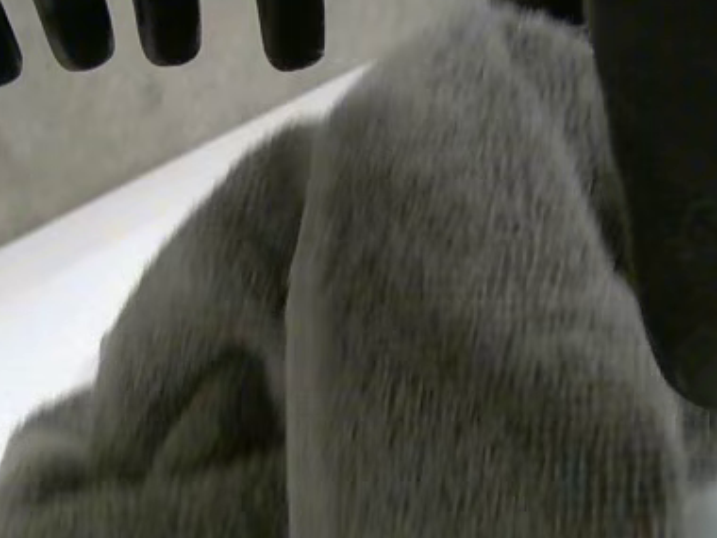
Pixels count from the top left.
(1) Depth estimate for the spot at (185, 110), please. Measure in millimetres.
Solution: About 795 mm.
(2) distance from the spot at (395, 12) to the spot at (289, 108) (millimetres)?
Solution: About 235 mm.
(3) So how far away from us is the spot at (395, 12) in this picture (millimetres)?
Solution: About 983 mm.
(4) What's the camera's distance to the spot at (127, 110) (millimetres)?
Solution: About 750 mm.
(5) i need the depth for the spot at (234, 70)
Measure in millimetres.
Solution: About 830 mm.
